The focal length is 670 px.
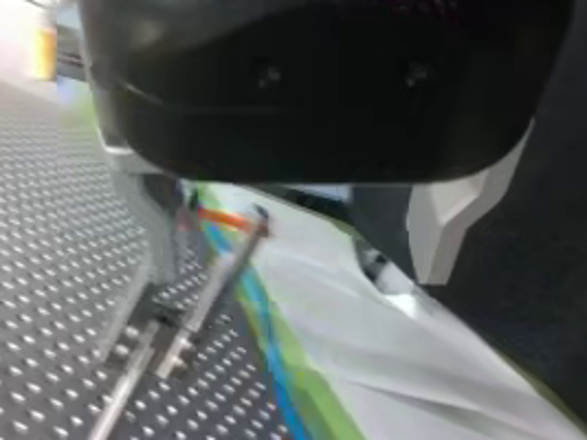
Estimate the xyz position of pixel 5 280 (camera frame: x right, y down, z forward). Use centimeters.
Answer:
(-17.9, 3.8, 40.5)

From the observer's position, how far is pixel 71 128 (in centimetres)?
73.5

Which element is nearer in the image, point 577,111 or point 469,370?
point 469,370

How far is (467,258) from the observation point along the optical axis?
85.6 centimetres

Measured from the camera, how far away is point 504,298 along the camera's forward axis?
2.738 ft

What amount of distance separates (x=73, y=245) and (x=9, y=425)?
206 mm

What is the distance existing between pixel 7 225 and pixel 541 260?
607 millimetres

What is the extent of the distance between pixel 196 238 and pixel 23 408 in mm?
327

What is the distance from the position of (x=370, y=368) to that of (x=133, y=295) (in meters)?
0.414

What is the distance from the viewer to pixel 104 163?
0.690m

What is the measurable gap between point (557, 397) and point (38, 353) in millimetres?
631

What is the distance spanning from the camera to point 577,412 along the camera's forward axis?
771mm

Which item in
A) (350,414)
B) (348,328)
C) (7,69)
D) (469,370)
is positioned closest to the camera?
(350,414)

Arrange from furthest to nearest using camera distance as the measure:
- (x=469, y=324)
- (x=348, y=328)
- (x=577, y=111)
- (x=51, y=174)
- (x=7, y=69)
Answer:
(x=7, y=69), (x=469, y=324), (x=577, y=111), (x=348, y=328), (x=51, y=174)

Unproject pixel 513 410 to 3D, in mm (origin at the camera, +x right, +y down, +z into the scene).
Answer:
(219, 190, 682)

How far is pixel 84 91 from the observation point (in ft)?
2.713

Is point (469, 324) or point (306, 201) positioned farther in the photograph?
point (306, 201)

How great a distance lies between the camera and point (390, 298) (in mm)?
900

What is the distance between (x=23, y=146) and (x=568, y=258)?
0.609m

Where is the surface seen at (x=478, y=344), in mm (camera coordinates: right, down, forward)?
(227, 153, 839)

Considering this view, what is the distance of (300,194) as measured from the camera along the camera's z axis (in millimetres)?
1009

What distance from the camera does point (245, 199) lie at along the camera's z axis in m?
0.852

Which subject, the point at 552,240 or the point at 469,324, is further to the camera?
the point at 469,324
